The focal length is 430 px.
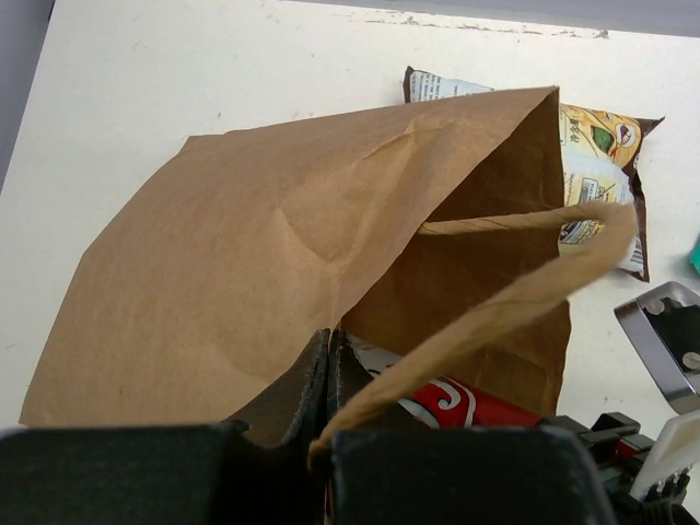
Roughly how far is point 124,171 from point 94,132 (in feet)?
0.194

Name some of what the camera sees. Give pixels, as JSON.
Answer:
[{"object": "paper bag", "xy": [252, 241]}]

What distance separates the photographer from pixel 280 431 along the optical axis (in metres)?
0.070

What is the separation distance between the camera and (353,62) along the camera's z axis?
0.489 m

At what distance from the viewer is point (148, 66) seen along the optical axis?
482mm

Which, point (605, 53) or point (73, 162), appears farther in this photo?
point (605, 53)

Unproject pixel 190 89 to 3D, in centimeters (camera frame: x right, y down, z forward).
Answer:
(-18.8, -20.0, 47.7)

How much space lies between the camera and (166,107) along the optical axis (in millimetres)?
471

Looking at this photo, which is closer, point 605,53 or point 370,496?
point 370,496

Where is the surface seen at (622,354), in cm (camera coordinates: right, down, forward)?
(26.5, 8.9, 42.1)

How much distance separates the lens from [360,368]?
0.356ft

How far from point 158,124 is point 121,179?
73 millimetres

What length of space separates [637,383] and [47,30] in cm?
74.9

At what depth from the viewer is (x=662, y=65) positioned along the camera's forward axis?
497mm

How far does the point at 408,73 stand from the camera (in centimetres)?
43.3

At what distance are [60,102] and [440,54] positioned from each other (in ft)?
1.421

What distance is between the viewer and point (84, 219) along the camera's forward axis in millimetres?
441

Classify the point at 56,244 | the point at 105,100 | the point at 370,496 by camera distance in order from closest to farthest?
the point at 370,496 → the point at 56,244 → the point at 105,100
